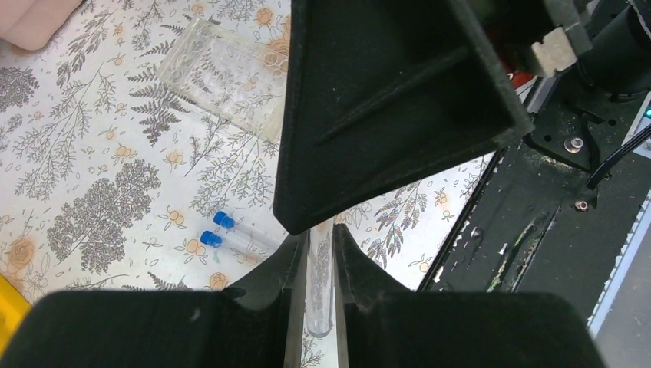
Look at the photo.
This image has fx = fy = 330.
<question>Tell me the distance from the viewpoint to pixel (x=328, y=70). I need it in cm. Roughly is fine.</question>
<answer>9 cm</answer>
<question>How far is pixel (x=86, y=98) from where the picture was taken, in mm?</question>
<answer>364 mm</answer>
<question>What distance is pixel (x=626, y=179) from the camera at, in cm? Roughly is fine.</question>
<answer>28 cm</answer>
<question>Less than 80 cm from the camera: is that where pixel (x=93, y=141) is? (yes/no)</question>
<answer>yes</answer>
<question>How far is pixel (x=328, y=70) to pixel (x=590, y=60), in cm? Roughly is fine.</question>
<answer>31 cm</answer>
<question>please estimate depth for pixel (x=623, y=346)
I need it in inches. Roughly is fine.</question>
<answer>10 in</answer>
